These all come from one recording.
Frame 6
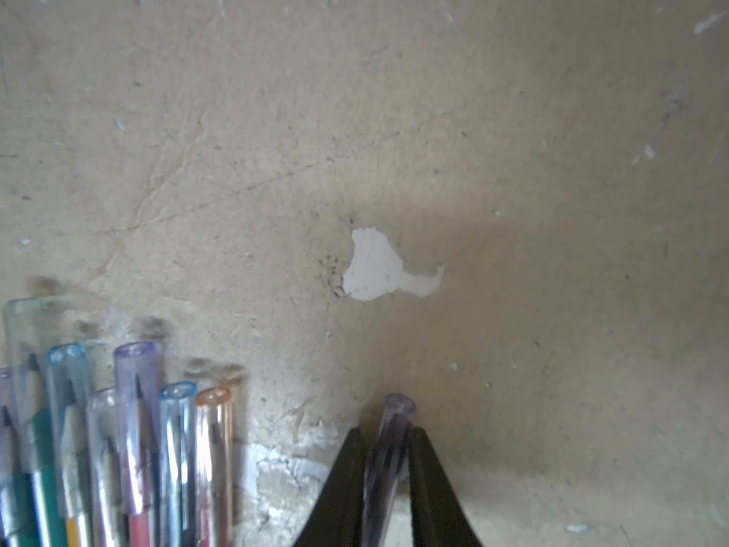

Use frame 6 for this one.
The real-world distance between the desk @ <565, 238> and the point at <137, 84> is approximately 13.4 cm.
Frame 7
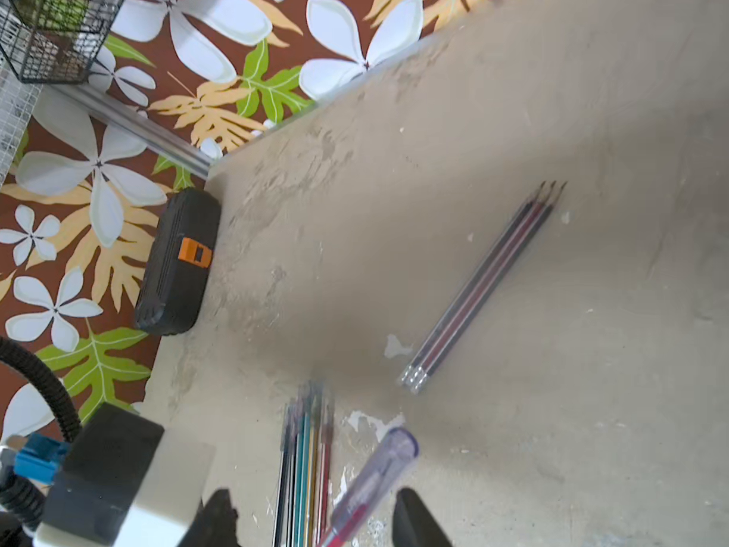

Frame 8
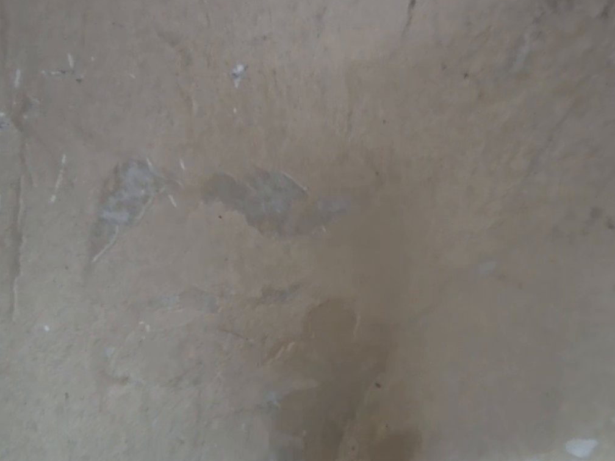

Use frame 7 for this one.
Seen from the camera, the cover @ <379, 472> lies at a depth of 11.9 cm.
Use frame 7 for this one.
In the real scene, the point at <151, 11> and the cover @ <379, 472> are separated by 64.6 cm, point to point.
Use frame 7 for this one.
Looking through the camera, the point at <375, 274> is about 41.5 cm away.
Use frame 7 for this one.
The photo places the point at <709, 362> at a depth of 23.9 cm.
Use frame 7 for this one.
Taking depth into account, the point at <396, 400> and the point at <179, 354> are 46.6 cm apart.
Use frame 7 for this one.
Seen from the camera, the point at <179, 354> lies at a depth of 65.9 cm.
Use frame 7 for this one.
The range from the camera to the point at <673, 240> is 26.8 cm.
